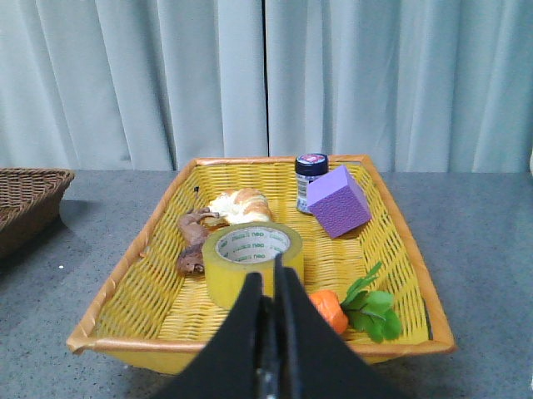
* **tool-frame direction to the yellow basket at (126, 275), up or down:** down
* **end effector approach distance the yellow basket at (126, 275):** 24.4 centimeters
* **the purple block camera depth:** 51.1 centimeters
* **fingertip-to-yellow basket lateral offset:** left: 13.7 centimeters
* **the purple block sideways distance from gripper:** right: 8.8 centimeters
